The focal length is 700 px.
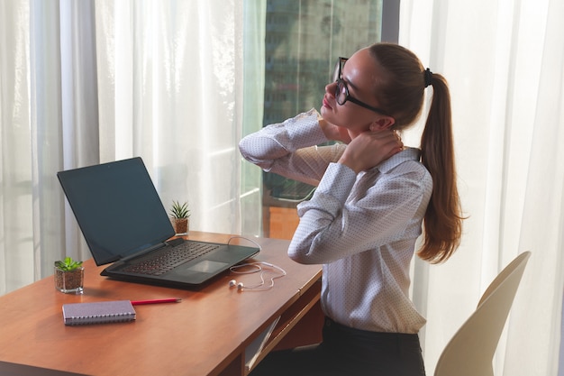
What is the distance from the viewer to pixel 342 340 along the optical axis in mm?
1521

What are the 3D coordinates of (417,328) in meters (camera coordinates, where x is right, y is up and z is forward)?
(0.30, -0.31, 1.52)

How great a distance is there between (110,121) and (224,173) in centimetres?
48

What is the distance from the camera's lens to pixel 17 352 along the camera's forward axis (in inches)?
47.3

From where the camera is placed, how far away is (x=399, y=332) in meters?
1.51

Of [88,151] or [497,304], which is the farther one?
[88,151]

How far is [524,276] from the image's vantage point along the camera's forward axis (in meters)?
2.10

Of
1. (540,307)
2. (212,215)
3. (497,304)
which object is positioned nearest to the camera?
(497,304)

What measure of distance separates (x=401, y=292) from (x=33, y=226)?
5.33ft

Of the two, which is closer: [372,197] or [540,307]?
[372,197]

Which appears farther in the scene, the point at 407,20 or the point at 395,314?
the point at 407,20

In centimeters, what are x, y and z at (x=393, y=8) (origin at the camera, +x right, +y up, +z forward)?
(36, 58, 226)

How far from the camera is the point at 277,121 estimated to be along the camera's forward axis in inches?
97.4

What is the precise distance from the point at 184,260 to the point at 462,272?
0.95m

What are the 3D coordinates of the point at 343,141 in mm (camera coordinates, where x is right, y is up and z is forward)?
(151, 115, 1703)

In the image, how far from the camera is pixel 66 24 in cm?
251

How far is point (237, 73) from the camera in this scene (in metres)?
2.41

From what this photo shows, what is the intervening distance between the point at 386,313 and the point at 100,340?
23.6 inches

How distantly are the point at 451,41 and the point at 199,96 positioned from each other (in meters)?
0.89

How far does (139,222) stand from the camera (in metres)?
1.78

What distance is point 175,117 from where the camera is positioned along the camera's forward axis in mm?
2494

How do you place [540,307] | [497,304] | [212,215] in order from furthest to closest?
[212,215] → [540,307] → [497,304]

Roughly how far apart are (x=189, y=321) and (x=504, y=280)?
1.97 feet
